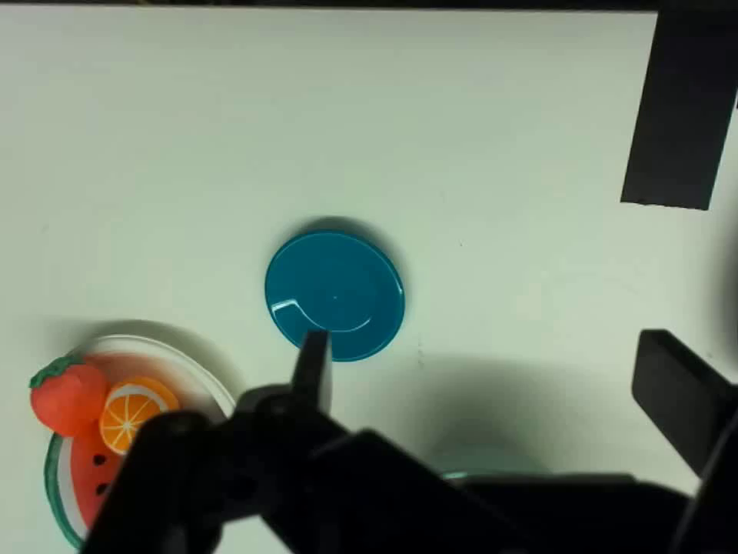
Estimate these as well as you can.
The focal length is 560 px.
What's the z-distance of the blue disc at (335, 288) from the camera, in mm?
389 mm
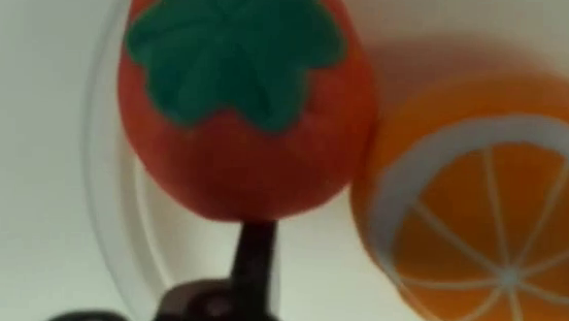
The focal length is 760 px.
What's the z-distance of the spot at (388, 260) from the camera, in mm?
148 mm
